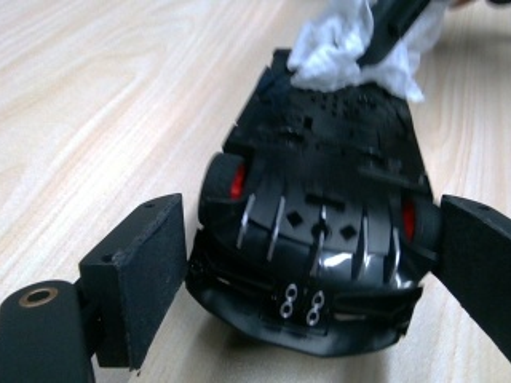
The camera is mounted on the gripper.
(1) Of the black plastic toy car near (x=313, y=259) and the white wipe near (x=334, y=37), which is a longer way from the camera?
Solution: white wipe
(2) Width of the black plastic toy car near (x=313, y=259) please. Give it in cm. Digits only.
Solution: 5.9
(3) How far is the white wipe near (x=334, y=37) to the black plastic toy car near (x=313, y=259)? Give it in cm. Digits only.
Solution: 9.8
